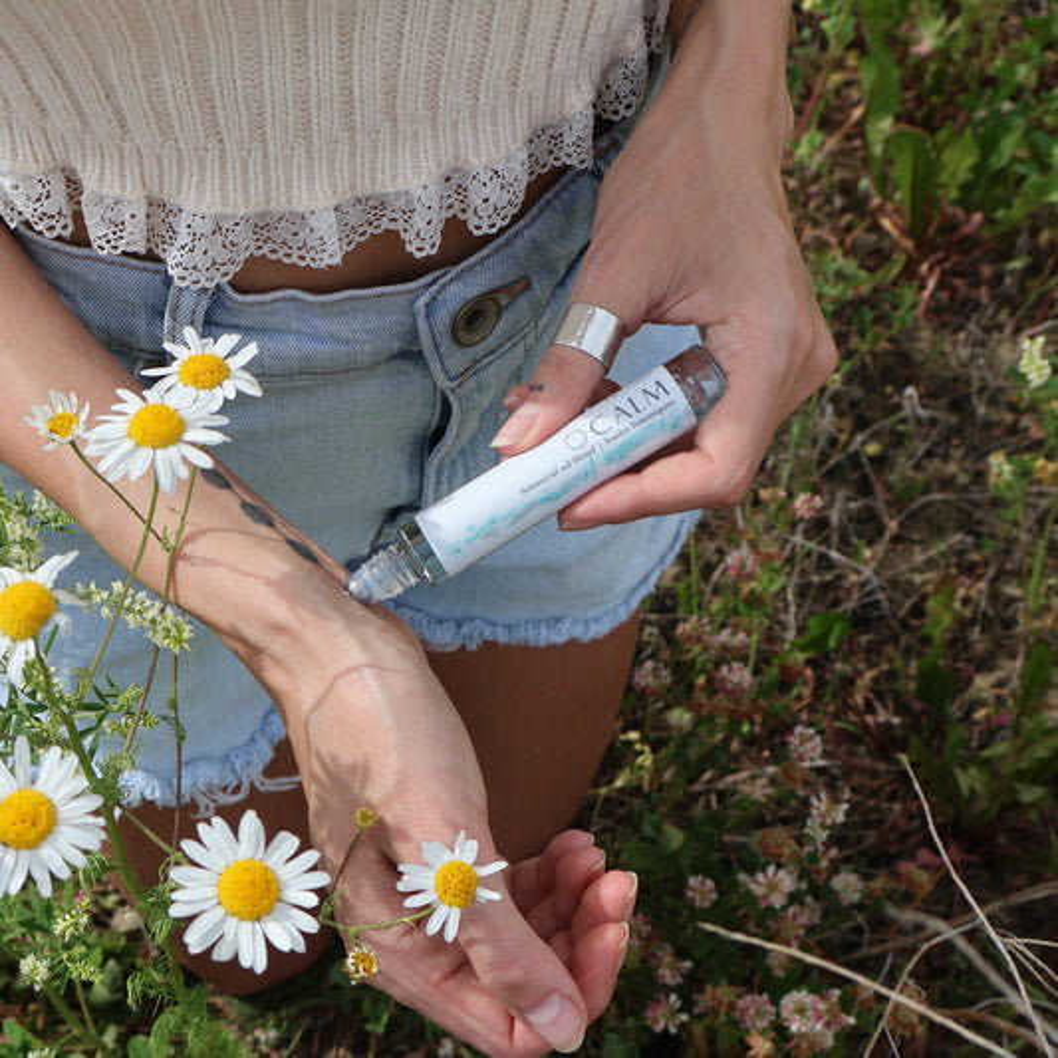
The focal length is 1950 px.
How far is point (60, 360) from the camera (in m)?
0.722
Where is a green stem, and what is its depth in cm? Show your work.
Position in the image: (114, 832)
Edge pixels: (34, 642), (185, 999)
Size in the image = √((185 − 34)² + (999 − 642)²) = 388 px
True size ≈ 12.8 cm
Depth = focal length × true size ÷ size in the image = 1950 × 12.8 ÷ 388 = 64.3 cm
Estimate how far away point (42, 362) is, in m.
0.723
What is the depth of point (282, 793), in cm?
97.6
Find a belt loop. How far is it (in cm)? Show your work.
Position in the image: (185, 310)
Edge pixels: (163, 340), (205, 288)
Size in the image = √((205 − 163)² + (340 − 288)²) = 67 px
True size ≈ 2.5 cm
Depth = focal length × true size ÷ size in the image = 1950 × 2.5 ÷ 67 = 72.8 cm
